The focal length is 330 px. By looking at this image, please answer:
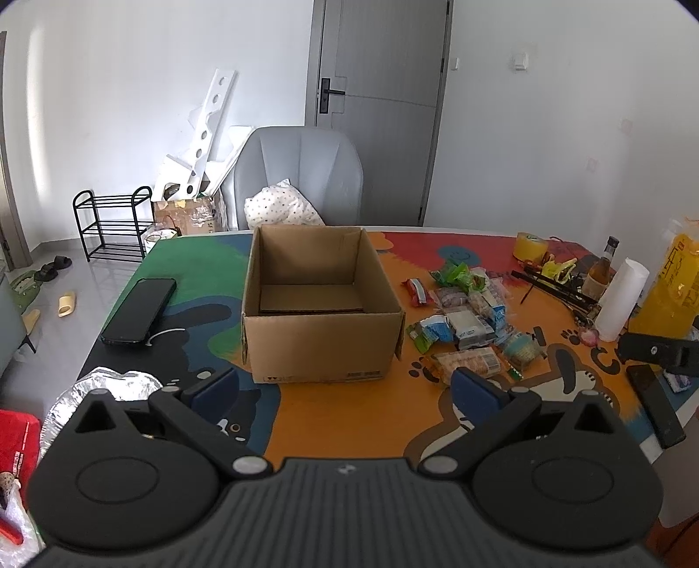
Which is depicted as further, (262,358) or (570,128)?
(570,128)

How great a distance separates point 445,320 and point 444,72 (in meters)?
2.031

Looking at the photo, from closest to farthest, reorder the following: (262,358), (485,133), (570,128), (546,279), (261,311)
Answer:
(262,358)
(261,311)
(546,279)
(570,128)
(485,133)

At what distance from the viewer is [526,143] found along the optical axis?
3.662 ft

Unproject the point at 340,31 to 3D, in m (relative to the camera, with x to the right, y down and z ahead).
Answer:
(-0.027, -1.595, 1.510)

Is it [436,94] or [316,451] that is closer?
[316,451]

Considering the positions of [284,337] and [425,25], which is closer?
[284,337]

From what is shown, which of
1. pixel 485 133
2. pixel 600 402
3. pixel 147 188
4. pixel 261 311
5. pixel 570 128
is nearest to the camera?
pixel 600 402

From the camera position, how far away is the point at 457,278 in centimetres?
50.8

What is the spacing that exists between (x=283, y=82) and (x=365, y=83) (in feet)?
1.667

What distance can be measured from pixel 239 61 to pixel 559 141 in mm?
1771

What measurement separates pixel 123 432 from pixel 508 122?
1632mm

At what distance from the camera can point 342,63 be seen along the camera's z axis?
1.637 metres

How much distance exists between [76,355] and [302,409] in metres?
1.576

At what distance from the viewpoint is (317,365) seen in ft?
1.085

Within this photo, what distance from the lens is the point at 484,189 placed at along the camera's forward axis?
1.489 metres

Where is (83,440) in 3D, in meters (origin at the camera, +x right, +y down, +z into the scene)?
(-0.063, 0.035, 0.053)

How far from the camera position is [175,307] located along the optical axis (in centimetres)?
44.4

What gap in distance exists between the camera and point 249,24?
1.397 meters

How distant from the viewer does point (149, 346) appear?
375mm

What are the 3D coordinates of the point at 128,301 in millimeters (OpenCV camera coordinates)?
(-337, 12, 426)

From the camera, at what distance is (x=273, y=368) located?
0.327 metres

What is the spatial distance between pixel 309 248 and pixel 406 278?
0.188 m
